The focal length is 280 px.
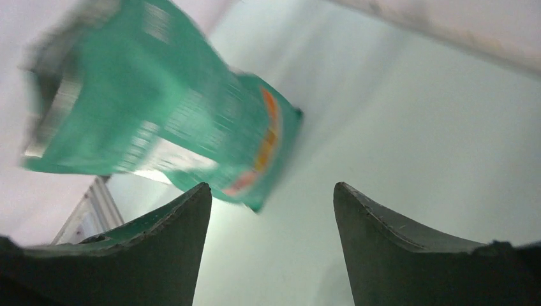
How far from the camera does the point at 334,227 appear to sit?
1.452 ft

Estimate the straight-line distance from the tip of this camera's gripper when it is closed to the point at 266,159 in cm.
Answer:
22.2

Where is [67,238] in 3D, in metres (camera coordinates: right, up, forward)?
(-0.606, -0.250, 0.800)

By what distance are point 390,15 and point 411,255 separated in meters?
0.54

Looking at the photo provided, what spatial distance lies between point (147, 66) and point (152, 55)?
0.40 inches

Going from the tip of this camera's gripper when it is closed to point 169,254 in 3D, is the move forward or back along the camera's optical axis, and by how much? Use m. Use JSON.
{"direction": "back", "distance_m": 0.060}

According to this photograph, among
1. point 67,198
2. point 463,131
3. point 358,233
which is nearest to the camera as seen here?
point 358,233

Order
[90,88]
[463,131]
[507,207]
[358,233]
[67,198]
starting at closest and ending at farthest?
[358,233]
[90,88]
[507,207]
[463,131]
[67,198]

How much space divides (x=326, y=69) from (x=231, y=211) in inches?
13.15

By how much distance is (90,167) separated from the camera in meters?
0.24

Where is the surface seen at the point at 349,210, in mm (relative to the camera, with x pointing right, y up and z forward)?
(32, -24, 116)

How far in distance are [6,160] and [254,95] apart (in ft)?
2.21

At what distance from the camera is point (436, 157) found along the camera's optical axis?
1.306ft

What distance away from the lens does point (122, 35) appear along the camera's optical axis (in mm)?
207

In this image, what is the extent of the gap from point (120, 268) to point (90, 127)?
19.7 cm

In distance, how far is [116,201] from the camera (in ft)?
2.42

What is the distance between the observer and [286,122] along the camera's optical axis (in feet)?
1.38

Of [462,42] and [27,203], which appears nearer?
[462,42]

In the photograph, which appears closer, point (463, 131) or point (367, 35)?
point (463, 131)

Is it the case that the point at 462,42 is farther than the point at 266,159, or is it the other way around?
the point at 462,42

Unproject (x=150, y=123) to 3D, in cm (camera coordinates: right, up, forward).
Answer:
(-11.0, 2.6, 24.6)

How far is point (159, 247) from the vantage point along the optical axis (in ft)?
0.27

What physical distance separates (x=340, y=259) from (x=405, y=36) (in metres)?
0.39

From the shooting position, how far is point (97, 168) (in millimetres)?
248

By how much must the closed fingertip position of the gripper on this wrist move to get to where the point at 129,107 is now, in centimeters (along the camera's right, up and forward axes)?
(-11.9, 5.6, 7.7)

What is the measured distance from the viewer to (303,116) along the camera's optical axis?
1.716 ft

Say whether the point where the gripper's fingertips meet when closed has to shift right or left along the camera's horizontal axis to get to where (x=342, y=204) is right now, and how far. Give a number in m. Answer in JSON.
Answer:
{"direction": "right", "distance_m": 0.033}
